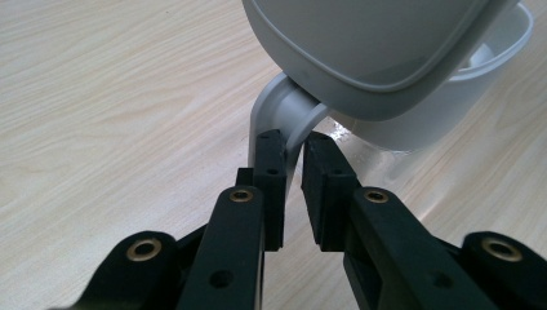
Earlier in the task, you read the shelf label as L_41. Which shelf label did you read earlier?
L_41

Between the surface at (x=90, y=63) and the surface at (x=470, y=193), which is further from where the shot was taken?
the surface at (x=90, y=63)

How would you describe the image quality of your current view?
Fairly well lit, slightly soft

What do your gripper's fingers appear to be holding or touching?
They appear to be at a curved grey plastic piece that looks like a handle.

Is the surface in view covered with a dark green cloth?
No, the surface is pale with a wood-grain pattern.

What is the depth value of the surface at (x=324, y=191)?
7.9 centimetres

